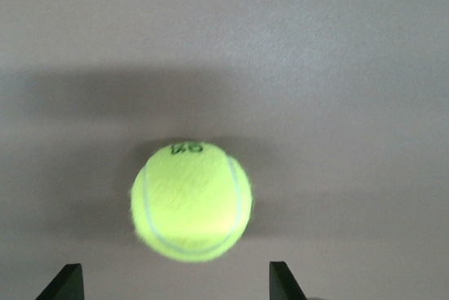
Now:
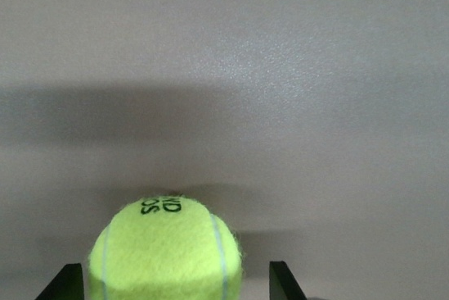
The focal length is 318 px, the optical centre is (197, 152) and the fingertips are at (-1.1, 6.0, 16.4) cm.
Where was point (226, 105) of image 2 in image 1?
[239, 83]
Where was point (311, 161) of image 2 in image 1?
[317, 133]
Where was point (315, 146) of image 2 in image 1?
[322, 120]
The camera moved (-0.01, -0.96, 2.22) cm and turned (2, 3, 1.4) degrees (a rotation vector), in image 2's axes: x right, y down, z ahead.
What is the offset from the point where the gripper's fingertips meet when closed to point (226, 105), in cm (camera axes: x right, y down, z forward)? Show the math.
Same point in image 1: (239, 83)
Lens distortion: small
With the camera's turn undone = (239, 83) rotated by (-2, -3, -1.4) degrees = (220, 94)
Shift in y = 94 - 105 = -11 px
Pixels from centre = 94 - 152 = -58 px
Depth = (focal length * move down - pixels from centre * move ahead) / shift = (318 * (-0.96) - (-58) * 2.22) / (-11) = (-305.28 - (-128.76)) / (-11) = -176.52 / (-11) = 16.0 cm
Right of the camera = (x - centre x) * depth / focal length = (226 - 197) * 16.0 / 318 = 1.5 cm
Down from the camera = (y - centre y) * depth / focal length = (105 - 152) * 16.0 / 318 = -2.4 cm
From the fingertips = (right, down, depth) - fingertips = (1.5, -2.4, 16.0) - (-1.1, 6.0, 16.4) = (2.6, -8.4, -0.4) cm
Between the fingers? no
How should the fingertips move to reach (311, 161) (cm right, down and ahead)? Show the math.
Same point in image 1: (317, 133)
Lens distortion: small, but there's too little parallax to triangulate reliably
Depth ≈ 16.7 cm
Right of the camera = (x - centre x) * depth / focal length = (311 - 197) * 16.7 / 318 = 6.0 cm
Down from the camera = (y - centre y) * depth / focal length = (161 - 152) * 16.7 / 318 = 0.5 cm
From the fingertips = (right, down, depth) - fingertips = (6.0, 0.5, 16.7) - (-1.1, 6.0, 16.4) = (7.1, -5.5, 0.3) cm
Between the fingers? no
